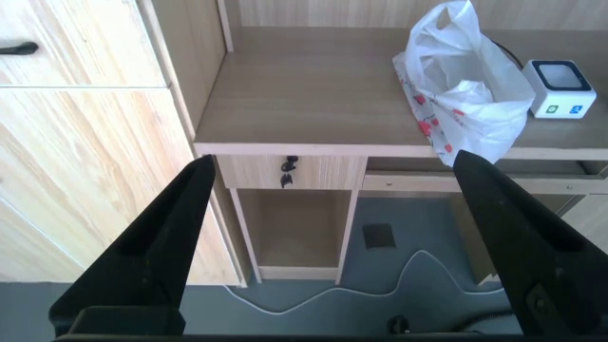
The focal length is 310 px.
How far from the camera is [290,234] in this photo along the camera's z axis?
3.472ft

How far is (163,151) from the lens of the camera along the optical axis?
554 millimetres

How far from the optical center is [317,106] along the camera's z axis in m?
0.614

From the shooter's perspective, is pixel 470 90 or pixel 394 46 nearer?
pixel 470 90

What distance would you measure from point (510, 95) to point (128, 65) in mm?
641

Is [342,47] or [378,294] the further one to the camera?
[378,294]

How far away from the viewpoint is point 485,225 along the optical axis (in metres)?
0.105

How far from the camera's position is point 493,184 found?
0.336 feet

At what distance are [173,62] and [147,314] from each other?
1.529 feet

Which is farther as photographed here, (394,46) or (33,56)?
(394,46)

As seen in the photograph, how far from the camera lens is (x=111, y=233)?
2.508 ft

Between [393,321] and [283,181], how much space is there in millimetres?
671

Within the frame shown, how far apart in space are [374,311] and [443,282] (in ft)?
0.874

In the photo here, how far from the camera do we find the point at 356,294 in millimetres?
1049

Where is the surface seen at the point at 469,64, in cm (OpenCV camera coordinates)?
(36.2, -25.1, 67.3)

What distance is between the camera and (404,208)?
1247 millimetres

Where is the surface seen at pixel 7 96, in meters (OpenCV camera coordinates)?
(-0.455, -0.127, 0.468)
